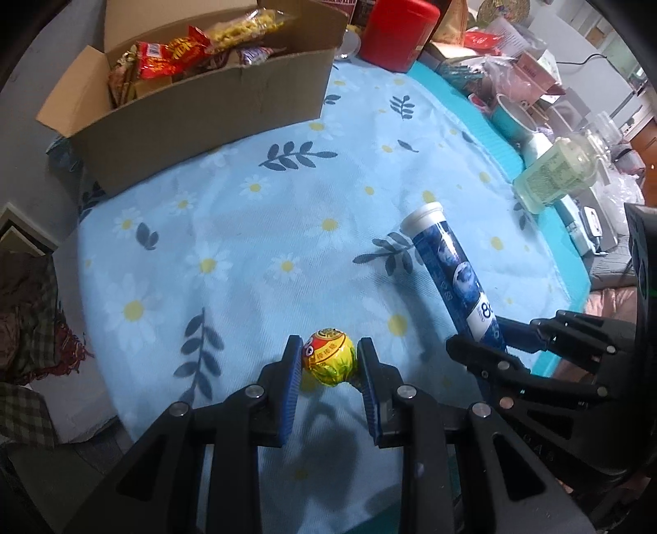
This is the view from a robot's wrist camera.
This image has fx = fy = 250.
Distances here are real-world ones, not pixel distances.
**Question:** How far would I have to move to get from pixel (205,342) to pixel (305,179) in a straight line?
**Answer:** Around 14.6 centimeters

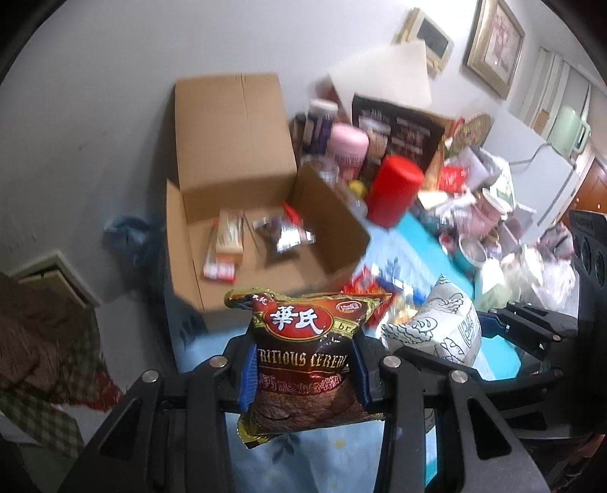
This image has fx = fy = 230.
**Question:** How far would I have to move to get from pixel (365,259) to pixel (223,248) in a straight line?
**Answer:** Around 26.3 centimeters

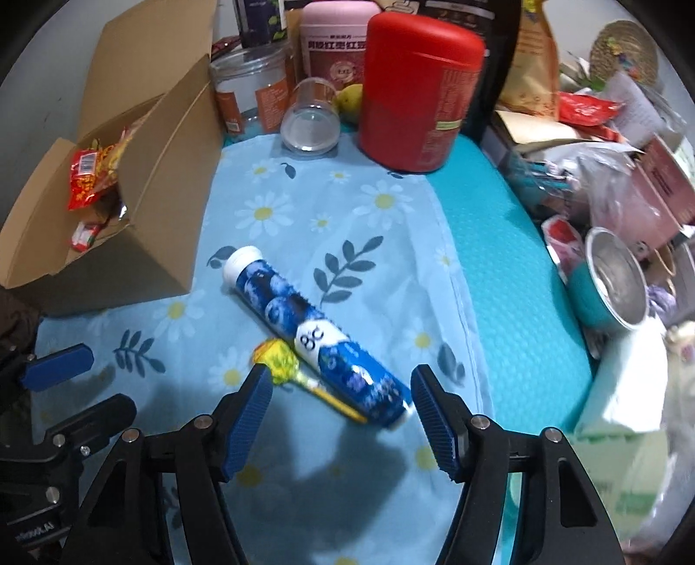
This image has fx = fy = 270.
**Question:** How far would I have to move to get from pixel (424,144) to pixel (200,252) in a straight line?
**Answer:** Around 21.4 centimeters

